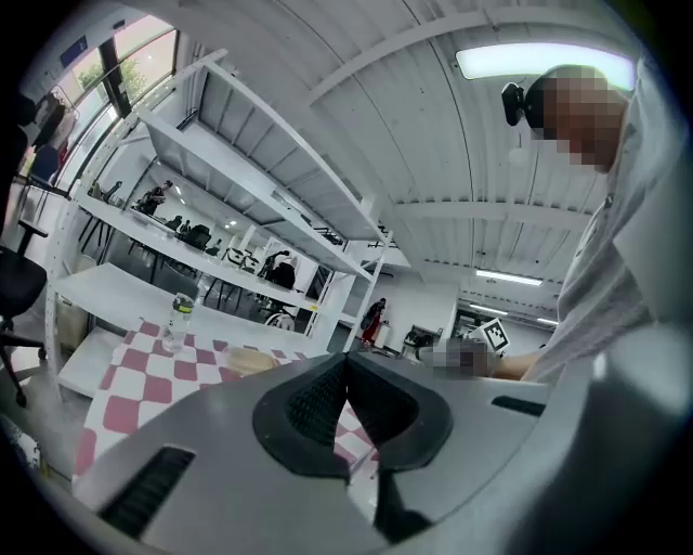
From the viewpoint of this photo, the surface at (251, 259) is 5321 millimeters away.
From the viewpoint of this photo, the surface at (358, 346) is 4219 millimeters away.
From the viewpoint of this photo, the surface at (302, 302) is 992 millimeters away.
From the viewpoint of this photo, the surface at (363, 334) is 4662 millimeters away.
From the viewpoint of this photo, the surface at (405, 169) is 1778 millimeters away.
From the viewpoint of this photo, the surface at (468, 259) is 2947 millimeters away.
